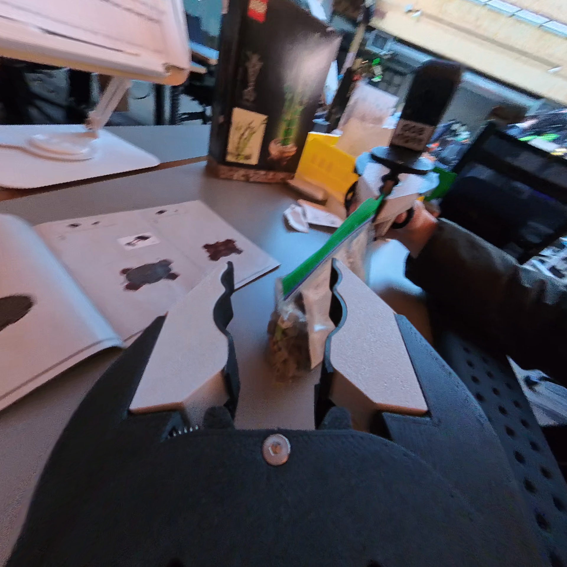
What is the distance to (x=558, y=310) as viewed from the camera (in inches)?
11.30

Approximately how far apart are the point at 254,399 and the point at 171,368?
0.437 feet

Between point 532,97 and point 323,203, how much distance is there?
714.9 centimetres

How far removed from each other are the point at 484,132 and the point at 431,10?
6.682m

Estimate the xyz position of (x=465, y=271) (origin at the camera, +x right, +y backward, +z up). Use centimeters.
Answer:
(24.1, -31.5, 1.5)

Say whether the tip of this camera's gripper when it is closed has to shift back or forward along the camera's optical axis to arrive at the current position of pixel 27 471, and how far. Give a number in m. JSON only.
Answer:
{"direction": "back", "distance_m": 0.029}

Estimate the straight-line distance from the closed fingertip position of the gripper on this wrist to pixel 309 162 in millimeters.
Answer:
500

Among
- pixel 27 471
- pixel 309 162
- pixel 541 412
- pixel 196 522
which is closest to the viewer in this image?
pixel 196 522

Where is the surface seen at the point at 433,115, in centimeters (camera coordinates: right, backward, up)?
(16.2, -25.6, 18.1)

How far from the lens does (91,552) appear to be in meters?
0.038

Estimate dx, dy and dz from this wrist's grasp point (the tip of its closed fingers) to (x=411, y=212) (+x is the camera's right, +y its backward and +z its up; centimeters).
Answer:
(16.4, -15.2, 7.7)

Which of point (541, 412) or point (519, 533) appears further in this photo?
point (541, 412)

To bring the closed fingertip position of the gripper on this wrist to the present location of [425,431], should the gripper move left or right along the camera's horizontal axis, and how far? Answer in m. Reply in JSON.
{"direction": "right", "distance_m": 0.034}

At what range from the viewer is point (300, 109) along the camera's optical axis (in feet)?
1.498

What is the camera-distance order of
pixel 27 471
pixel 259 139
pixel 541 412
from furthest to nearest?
pixel 541 412
pixel 259 139
pixel 27 471

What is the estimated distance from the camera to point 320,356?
183 millimetres

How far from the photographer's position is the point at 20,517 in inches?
4.46

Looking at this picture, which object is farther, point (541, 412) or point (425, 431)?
point (541, 412)

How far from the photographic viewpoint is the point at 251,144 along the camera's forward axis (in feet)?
1.475

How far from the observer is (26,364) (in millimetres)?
148

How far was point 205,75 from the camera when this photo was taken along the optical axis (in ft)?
6.668

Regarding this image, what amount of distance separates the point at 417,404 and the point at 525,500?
22.7cm

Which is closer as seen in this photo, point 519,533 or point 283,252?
point 519,533

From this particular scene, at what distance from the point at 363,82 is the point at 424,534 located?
61.15 inches

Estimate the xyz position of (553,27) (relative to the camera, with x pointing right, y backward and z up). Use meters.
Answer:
(4.679, -4.122, 4.444)

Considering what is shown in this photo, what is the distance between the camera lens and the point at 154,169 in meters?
0.412

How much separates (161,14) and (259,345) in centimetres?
45.1
